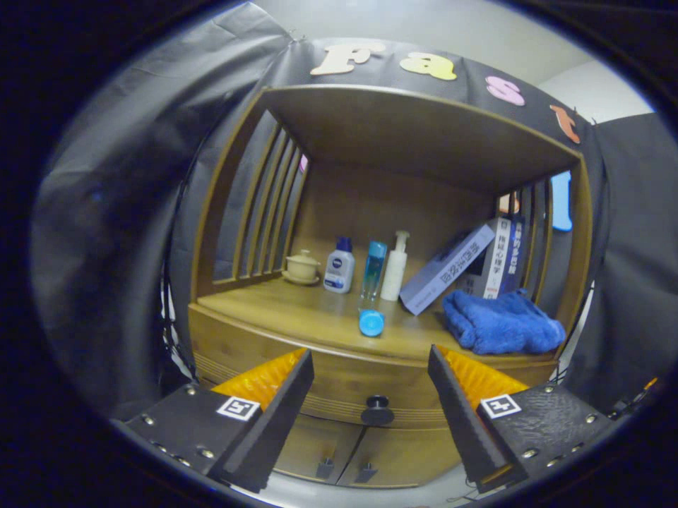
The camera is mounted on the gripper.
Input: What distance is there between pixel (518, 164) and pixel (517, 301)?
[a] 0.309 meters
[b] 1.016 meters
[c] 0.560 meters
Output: a
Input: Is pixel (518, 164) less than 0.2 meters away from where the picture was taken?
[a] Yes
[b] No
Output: b
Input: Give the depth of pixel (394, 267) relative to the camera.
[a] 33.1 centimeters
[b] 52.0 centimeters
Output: b
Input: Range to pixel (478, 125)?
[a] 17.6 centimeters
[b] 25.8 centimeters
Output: b
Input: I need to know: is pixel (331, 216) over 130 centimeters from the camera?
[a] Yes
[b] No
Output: b
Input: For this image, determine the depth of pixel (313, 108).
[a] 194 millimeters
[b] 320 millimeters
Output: b
